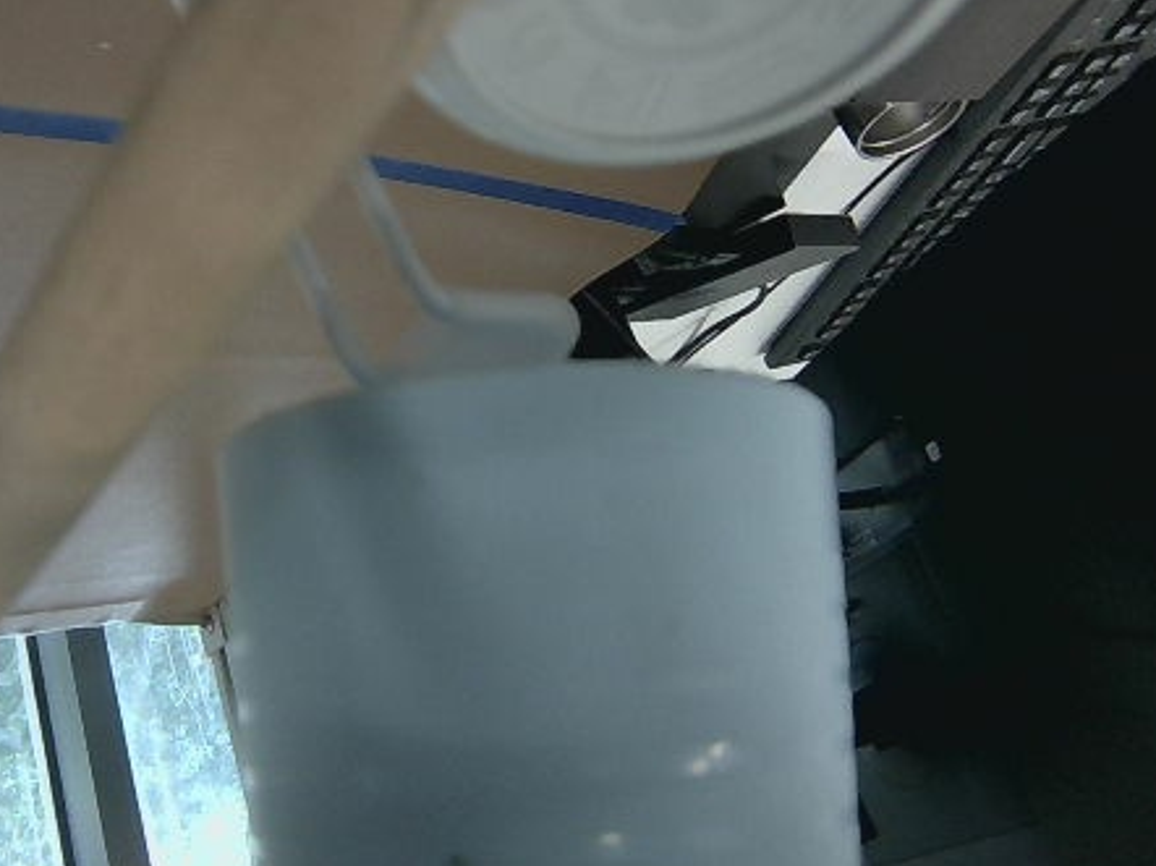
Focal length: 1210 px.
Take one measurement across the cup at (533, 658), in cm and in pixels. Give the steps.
True size: about 5.9 cm
Endpoints: (234, 674), (846, 643)
Apparent size = sqrt((846 - 234)^2 + (674 - 643)^2) = 613 px
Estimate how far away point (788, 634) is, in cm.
10.9
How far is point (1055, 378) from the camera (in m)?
0.463
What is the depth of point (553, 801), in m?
0.097
